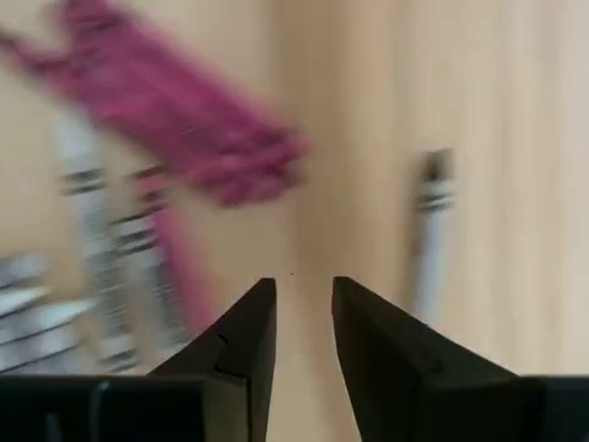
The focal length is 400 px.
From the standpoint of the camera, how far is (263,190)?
0.14 meters

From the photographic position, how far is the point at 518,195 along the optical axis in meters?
0.17

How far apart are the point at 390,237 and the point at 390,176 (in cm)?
2.3

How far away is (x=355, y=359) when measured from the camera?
0.289 feet

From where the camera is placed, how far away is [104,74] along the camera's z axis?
119mm

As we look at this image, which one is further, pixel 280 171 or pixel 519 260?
pixel 519 260

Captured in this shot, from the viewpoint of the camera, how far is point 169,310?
13.5 centimetres

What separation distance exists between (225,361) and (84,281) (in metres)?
0.09

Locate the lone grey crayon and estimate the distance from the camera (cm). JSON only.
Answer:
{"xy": [430, 233], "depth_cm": 16.0}

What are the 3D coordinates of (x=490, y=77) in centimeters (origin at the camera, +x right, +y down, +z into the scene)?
(7.5, -5.5, 15.8)

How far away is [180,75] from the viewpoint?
0.12m

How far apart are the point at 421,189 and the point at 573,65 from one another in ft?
0.27

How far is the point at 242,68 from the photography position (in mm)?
135

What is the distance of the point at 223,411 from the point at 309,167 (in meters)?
0.11

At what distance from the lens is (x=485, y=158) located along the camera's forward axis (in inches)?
6.35

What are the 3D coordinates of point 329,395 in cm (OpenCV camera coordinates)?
(1.4, 6.9, 15.8)

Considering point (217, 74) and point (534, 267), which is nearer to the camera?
point (217, 74)
